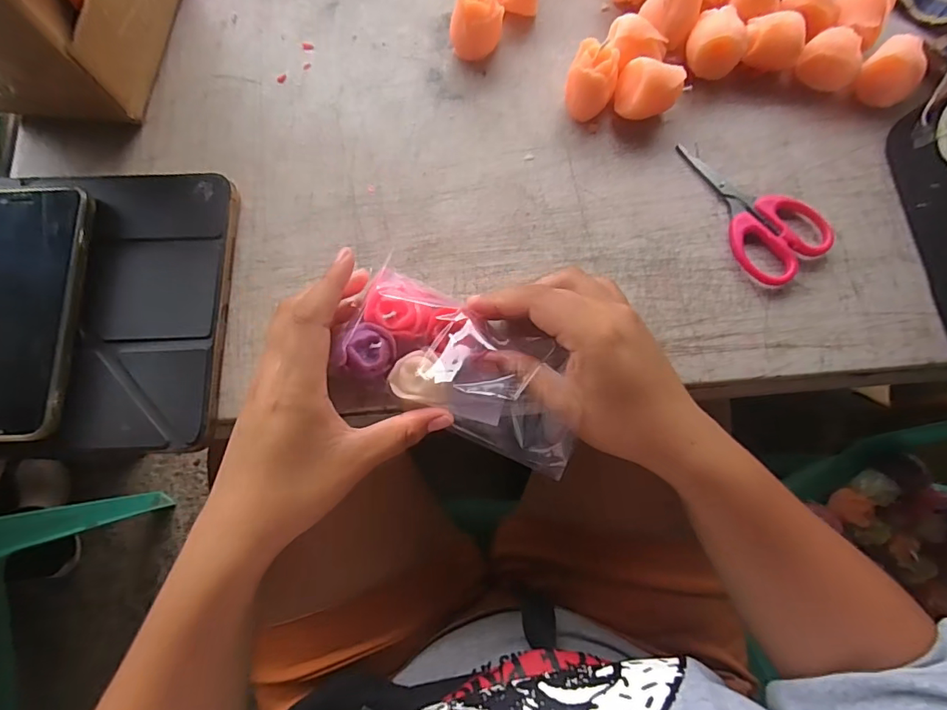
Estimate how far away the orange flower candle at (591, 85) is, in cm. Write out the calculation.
Edge pixels: (606, 43), (576, 122)
Physical size ≈ 5.7 cm
Size in pixels = √((606 − 576)² + (122 − 43)²) = 85 px
Focal length ≈ 490 px
Depth = focal length × physical size ÷ size in pixels = 490 × 5.7 ÷ 85 = 32.9 cm
